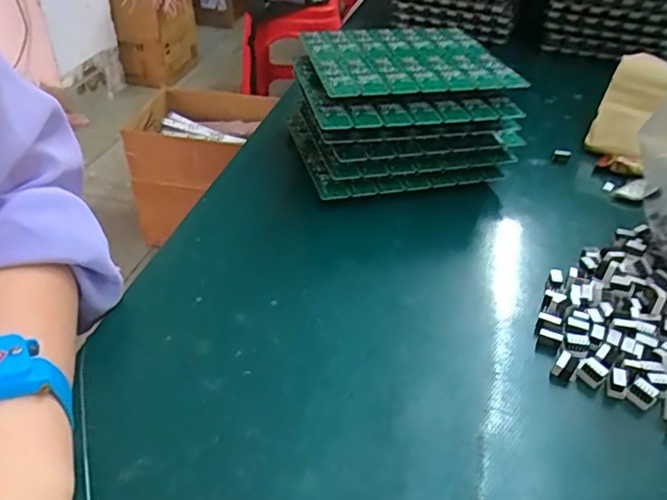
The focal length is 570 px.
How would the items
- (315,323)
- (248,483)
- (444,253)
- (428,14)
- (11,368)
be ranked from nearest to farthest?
1. (11,368)
2. (248,483)
3. (315,323)
4. (444,253)
5. (428,14)

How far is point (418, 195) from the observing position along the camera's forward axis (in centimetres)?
43.6

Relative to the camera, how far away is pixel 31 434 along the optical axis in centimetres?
20.7

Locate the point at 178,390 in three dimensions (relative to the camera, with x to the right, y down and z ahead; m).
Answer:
(-0.080, 0.072, 0.292)

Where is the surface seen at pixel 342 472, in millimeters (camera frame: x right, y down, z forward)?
(4, 103, 261)

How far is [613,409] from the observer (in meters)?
0.304

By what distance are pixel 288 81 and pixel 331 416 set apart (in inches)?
64.81

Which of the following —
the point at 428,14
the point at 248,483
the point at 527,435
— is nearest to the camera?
the point at 248,483

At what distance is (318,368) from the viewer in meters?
0.307

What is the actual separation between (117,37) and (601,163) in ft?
6.055

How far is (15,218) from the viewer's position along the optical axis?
265mm

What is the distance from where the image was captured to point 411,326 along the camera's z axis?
0.334 m

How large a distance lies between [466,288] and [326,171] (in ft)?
0.474

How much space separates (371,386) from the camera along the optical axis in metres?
0.299

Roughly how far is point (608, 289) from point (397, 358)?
0.144 m

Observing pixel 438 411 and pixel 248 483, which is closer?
pixel 248 483

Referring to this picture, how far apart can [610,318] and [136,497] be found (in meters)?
0.271

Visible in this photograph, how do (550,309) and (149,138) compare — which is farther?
(149,138)

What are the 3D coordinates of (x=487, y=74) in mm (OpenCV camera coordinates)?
(115, -131, 423)

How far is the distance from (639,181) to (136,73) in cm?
187.3

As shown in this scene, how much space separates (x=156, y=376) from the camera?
0.299m

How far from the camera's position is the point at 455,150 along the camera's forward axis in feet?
1.394

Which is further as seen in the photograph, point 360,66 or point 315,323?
point 360,66
